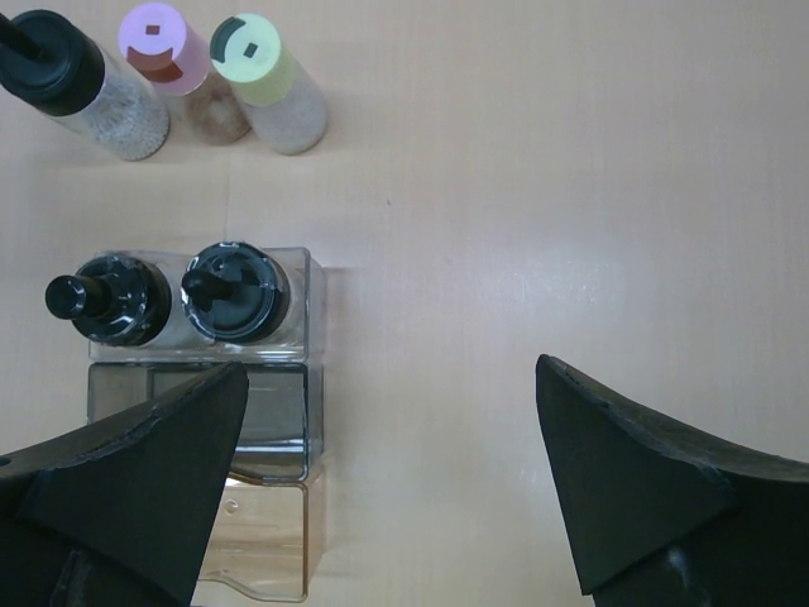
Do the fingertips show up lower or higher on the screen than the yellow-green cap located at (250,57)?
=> lower
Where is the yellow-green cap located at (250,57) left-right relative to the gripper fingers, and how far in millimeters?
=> 93 millimetres left
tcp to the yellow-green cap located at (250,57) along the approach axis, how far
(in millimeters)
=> 243 millimetres
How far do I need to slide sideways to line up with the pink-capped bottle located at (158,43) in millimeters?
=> 154 millimetres left
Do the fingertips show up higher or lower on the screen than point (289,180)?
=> lower
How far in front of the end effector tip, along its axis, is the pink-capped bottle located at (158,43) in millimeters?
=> 256 millimetres
